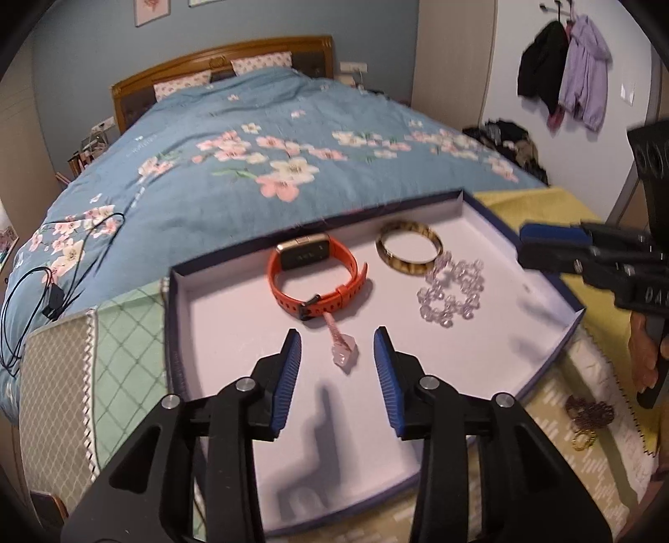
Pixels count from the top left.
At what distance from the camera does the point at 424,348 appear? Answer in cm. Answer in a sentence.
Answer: It's about 16.1 cm away.
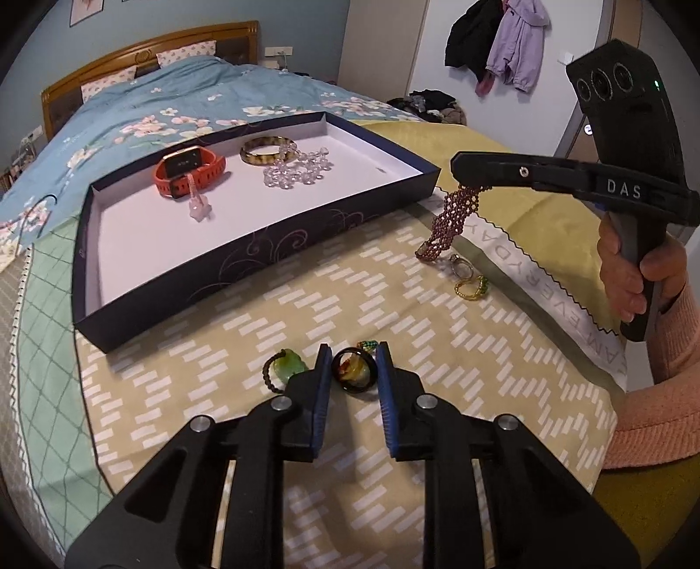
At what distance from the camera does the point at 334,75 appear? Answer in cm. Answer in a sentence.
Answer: It's about 209.5 cm away.
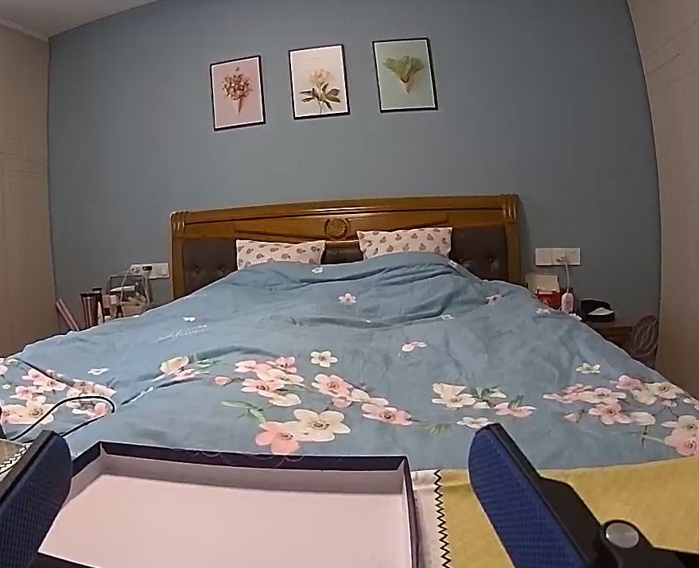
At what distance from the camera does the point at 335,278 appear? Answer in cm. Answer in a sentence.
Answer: It's about 212.1 cm away.
